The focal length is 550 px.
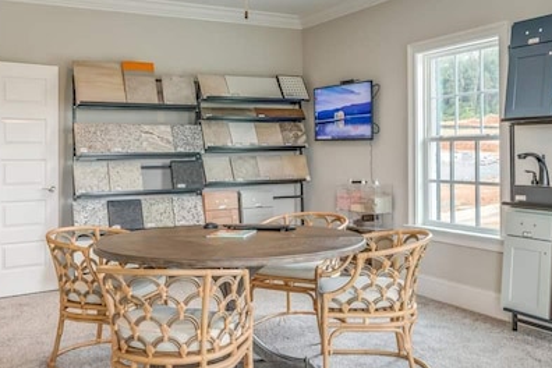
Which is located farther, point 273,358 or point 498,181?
point 498,181

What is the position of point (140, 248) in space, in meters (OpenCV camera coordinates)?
(-0.66, 0.31, 2.67)

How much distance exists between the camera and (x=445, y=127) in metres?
4.71

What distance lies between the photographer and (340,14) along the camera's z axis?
5.62 metres

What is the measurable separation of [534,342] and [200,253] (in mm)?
2378

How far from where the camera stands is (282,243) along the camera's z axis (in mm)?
2826

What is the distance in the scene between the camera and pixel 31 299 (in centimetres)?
476

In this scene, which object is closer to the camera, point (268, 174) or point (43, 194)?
point (43, 194)

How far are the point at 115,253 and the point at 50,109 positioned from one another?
9.42 ft

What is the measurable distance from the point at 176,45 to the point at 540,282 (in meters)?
4.01

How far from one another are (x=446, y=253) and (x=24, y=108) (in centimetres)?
389

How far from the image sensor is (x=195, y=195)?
550cm

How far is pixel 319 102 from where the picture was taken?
5875 millimetres

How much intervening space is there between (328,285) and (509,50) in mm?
2155

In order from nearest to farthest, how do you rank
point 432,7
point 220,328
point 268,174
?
point 220,328 → point 432,7 → point 268,174

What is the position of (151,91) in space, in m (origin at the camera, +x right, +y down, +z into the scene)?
(-1.22, -0.91, 5.28)

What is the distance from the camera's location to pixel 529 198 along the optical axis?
3692 mm

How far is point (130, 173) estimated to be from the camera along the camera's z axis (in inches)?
204

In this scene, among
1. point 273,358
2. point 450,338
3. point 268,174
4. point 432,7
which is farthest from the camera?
point 268,174

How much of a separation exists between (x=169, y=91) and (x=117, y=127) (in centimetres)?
63

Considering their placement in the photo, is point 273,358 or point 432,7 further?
point 432,7

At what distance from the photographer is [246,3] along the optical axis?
205 inches

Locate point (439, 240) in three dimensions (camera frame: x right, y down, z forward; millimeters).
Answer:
(1389, 474, 4683)
